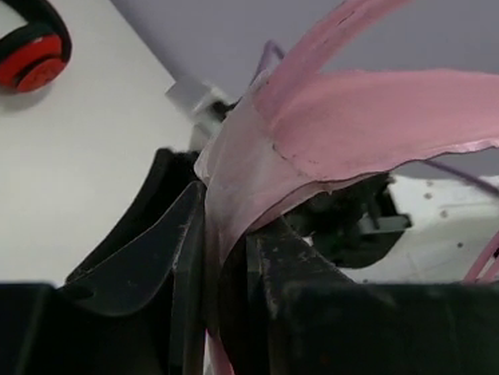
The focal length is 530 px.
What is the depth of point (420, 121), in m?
0.12
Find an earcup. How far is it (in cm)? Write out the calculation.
Location: (23, 60)
Opposite edges: (8, 33), (44, 84)
Span in the image = √((44 − 8)² + (84 − 33)²) = 62 px
Physical span ≈ 6.8 cm
Distance = focal length × physical span / span in the image = 530 × 6.8 / 62 = 58.1 cm
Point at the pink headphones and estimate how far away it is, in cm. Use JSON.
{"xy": [308, 131], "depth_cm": 11.9}
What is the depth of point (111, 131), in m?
0.72
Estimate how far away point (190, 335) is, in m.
0.08
